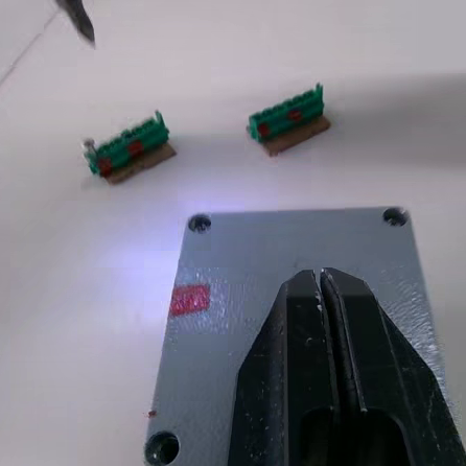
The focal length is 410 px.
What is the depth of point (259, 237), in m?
0.13
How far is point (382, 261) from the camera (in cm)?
11.6
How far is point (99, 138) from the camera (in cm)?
25.4
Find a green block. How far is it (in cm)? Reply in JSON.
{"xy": [274, 120], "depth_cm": 23.2}
